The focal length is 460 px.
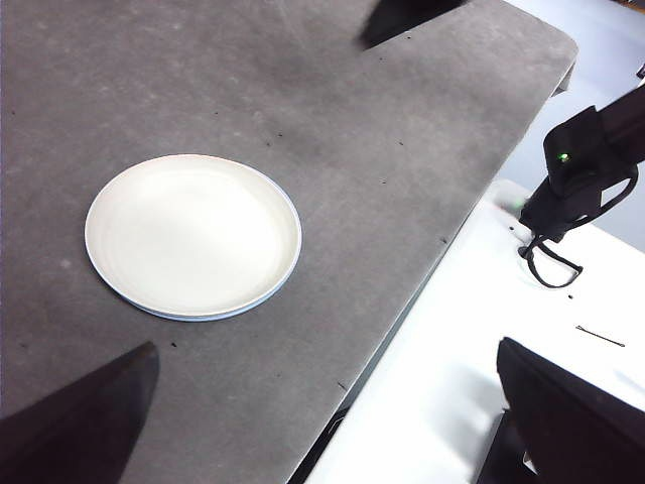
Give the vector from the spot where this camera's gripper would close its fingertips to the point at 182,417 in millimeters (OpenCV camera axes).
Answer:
(-125, 118, 264)

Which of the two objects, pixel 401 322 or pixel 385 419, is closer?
pixel 385 419

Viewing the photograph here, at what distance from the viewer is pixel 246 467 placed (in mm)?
375

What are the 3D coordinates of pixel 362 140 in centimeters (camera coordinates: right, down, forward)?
(4.3, -13.8, 61.8)

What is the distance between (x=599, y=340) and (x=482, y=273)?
14.1 cm

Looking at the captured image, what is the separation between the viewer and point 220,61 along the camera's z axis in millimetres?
657

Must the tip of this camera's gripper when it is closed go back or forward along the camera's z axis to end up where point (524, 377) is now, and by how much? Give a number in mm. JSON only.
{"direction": "back", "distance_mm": 18}

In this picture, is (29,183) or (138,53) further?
(138,53)

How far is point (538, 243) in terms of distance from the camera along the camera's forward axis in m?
0.554

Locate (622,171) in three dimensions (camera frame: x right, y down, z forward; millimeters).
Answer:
(292, -71, 459)

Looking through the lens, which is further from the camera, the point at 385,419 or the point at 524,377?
the point at 385,419

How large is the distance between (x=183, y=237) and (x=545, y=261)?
418mm

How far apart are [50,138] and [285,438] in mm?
423

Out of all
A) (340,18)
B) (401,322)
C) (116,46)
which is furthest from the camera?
(340,18)

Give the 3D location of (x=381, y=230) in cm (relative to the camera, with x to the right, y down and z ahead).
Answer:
(6.0, -1.4, 53.8)

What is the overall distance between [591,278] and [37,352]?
0.585m

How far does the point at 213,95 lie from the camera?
0.614 metres

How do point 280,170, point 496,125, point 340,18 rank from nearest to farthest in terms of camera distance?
1. point 280,170
2. point 496,125
3. point 340,18

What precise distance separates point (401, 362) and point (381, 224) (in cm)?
16.8

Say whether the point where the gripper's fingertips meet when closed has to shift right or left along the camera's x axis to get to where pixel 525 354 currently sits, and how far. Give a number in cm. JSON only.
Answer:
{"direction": "right", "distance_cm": 4.5}

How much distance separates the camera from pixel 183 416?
15.25 inches

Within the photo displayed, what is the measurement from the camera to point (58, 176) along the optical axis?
499 millimetres

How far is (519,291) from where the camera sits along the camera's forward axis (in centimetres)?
52.1

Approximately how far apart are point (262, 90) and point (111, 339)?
38.8 centimetres

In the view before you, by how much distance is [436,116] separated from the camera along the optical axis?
67.7cm

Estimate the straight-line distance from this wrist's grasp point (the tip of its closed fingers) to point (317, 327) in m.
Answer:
0.337

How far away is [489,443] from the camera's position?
422 millimetres
